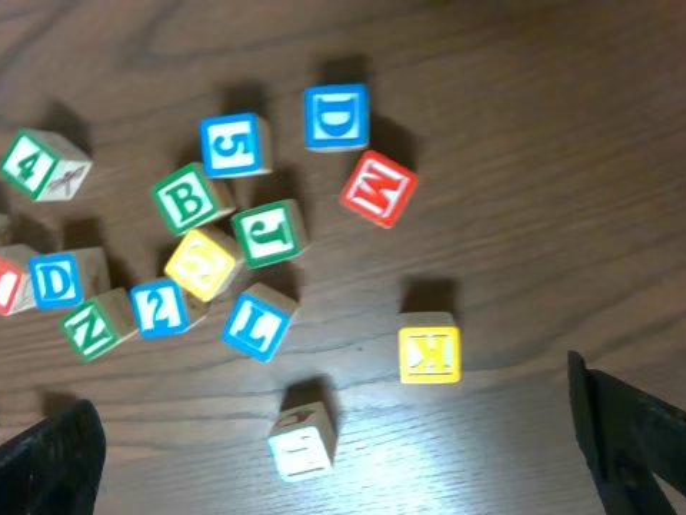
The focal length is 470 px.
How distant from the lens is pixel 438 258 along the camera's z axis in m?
0.267

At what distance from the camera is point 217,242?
0.251m

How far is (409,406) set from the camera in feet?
0.922

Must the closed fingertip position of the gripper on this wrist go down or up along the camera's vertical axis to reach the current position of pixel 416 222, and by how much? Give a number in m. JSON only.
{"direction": "up", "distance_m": 0.054}

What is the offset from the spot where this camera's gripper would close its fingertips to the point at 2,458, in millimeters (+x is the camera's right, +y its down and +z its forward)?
(-48, -4, -27)

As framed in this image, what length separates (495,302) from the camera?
0.267 m

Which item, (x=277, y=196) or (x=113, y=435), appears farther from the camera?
(x=113, y=435)

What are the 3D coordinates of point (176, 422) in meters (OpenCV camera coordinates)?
(-0.109, 0.108, 0.298)

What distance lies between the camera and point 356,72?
0.256 metres

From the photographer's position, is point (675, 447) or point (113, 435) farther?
point (113, 435)

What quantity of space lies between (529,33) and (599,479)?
22.8cm

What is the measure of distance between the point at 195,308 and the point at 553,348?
207 mm

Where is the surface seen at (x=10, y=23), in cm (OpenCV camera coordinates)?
(-20.3, -14.3, 27.1)

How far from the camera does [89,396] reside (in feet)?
0.989

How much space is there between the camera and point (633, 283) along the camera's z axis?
0.258 m

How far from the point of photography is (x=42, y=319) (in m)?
0.297

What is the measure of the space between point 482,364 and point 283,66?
0.205 m

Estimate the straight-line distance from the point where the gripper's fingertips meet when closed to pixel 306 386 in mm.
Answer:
197

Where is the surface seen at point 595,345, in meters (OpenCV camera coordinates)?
(0.141, 0.049, 0.265)

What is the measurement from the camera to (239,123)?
9.30 inches

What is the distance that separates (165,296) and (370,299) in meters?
0.117

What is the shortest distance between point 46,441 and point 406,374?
0.632ft

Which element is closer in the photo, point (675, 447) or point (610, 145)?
point (675, 447)

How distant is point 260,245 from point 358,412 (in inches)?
4.76

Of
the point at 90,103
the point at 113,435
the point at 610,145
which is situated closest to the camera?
the point at 610,145

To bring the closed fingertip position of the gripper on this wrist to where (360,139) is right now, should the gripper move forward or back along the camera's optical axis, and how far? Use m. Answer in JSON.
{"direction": "forward", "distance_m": 0.137}

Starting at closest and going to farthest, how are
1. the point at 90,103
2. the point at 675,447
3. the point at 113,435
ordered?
the point at 675,447, the point at 90,103, the point at 113,435
